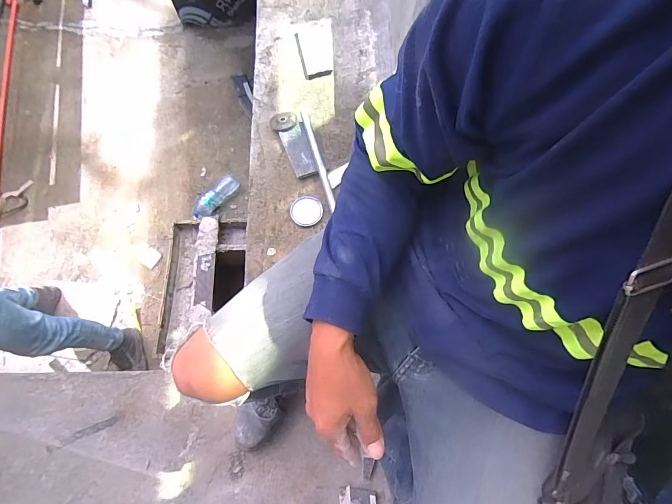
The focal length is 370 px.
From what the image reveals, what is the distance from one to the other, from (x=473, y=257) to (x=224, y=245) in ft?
3.800

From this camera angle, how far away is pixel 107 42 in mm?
2179

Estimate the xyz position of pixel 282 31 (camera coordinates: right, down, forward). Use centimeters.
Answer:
(-18.3, -75.4, 127.3)

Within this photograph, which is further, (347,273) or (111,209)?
(111,209)

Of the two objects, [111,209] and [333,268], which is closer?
[333,268]

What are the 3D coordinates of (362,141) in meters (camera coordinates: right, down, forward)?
(0.028, -0.118, 0.398)

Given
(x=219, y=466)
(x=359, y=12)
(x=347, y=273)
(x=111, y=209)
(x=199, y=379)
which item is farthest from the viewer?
(x=111, y=209)

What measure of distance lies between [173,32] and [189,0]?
245mm

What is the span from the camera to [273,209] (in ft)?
3.525

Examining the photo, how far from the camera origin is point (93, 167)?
6.369 feet

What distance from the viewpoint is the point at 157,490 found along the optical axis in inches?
33.76

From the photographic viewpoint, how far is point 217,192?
181.4 cm

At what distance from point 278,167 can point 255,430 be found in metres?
0.712

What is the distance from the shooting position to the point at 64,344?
1275 mm

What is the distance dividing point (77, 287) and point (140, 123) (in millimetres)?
937

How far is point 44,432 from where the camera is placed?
89.7cm

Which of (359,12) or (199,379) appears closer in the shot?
(199,379)

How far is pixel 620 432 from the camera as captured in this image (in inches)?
16.56

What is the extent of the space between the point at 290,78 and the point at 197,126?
0.979 metres

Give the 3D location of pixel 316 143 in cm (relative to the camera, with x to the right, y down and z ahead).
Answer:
(-5.7, -32.6, 111.5)

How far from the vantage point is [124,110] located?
2058 mm

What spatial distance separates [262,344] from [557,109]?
1.222ft

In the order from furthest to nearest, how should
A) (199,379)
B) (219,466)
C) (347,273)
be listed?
(219,466) → (199,379) → (347,273)
